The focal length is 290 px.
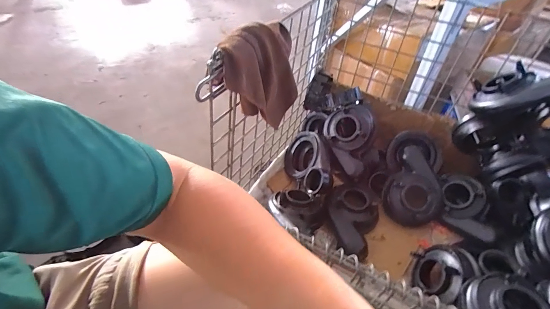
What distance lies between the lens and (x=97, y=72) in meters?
1.656

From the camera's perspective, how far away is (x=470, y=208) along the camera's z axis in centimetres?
74.6

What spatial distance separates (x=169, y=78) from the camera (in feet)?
5.314

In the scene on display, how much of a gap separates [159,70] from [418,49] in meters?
1.346

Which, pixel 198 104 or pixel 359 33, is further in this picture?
pixel 198 104

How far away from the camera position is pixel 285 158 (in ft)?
2.958

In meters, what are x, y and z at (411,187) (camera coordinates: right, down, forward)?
(0.357, 0.087, 0.752)

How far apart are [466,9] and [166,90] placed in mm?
1396

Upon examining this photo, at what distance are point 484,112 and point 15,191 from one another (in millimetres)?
807

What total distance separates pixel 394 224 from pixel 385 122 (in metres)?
0.316

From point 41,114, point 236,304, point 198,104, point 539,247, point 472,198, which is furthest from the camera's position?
point 198,104

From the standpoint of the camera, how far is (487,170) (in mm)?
737

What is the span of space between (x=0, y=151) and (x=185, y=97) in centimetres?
149.8

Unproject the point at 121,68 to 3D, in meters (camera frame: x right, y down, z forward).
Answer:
(-0.885, -0.499, 1.671)

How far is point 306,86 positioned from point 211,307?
0.621 m

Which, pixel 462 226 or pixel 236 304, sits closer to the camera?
pixel 236 304

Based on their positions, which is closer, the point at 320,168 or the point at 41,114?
the point at 41,114

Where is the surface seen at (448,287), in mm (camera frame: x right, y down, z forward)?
(348, 265, 577)

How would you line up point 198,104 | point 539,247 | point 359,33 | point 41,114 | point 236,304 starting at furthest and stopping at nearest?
point 198,104, point 359,33, point 539,247, point 236,304, point 41,114

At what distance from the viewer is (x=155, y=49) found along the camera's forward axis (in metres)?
1.874

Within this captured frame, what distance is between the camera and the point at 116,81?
1.649m

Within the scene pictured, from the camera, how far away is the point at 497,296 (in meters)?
0.490

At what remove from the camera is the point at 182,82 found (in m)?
1.611
